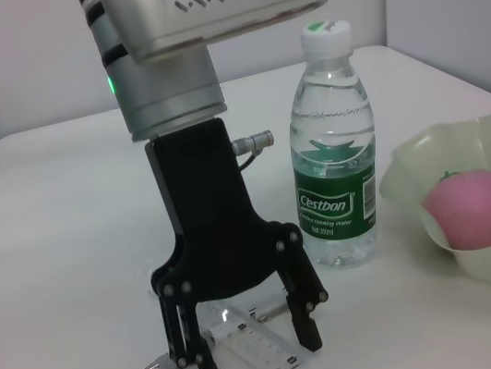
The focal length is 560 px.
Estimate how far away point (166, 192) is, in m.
0.289
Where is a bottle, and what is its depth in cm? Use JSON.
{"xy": [332, 126], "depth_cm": 37.6}
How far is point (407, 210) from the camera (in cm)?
39.1
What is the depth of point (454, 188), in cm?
40.0
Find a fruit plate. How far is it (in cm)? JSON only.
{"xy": [445, 150], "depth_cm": 48.0}
